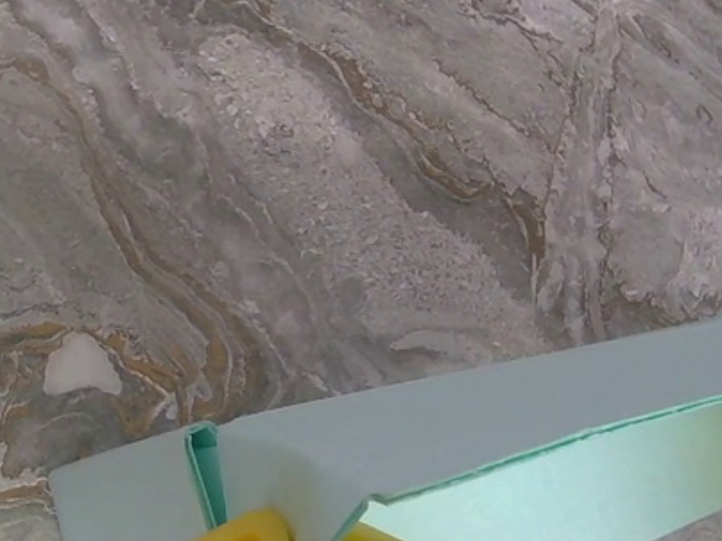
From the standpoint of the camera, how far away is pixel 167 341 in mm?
206

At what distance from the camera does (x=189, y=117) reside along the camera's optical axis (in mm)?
230

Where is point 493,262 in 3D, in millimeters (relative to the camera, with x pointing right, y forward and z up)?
(53, 294, 3)

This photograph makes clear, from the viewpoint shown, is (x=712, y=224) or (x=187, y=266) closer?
(x=187, y=266)

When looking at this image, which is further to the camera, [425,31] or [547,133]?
[547,133]

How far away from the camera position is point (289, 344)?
0.754ft

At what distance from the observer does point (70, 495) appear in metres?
0.17

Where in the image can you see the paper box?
(518, 461)

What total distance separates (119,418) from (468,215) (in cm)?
16.3

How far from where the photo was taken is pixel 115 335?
0.647ft

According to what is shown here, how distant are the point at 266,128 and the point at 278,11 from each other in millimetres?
50

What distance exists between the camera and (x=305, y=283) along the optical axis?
23.9 cm

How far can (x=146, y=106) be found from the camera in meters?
0.22

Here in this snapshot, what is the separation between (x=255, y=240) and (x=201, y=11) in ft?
0.28

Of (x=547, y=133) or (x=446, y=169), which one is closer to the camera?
(x=446, y=169)

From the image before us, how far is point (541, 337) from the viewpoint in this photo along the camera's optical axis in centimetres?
29.9

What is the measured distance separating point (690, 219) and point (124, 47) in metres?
0.30

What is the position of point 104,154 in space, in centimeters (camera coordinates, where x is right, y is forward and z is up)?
(-7.8, 20.9, 3.6)
